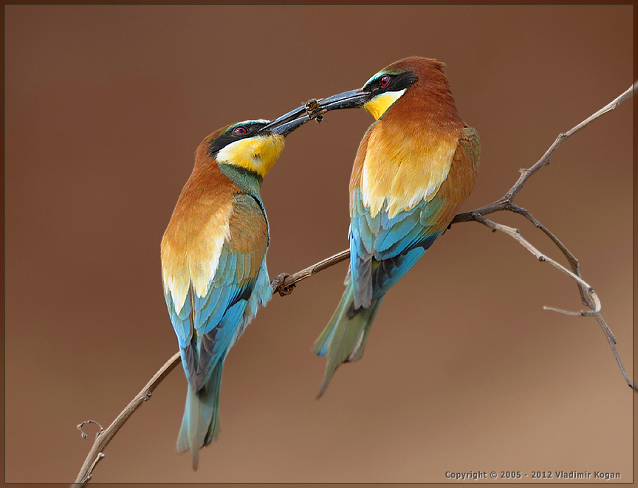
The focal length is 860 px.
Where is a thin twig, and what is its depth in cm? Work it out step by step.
Pixel: (344, 256)
Edges: (83, 433), (636, 83)
Span in pixels = √((636 − 83)² + (433 − 83)²) = 654 px
Real span ≈ 40.7 cm
Distance from the camera = focal length × real span / span in pixels = 860 × 40.7 / 654 = 53.5 cm
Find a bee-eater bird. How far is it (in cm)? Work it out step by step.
Pixel: (218, 261)
Edges: (194, 468), (241, 122)
Span in pixels = √((241 − 194)² + (468 − 122)²) = 349 px
Real span ≈ 23.4 cm
Distance from the camera = focal length × real span / span in pixels = 860 × 23.4 / 349 = 57.7 cm
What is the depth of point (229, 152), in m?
0.623
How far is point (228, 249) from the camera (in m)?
0.574
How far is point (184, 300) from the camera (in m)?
0.566
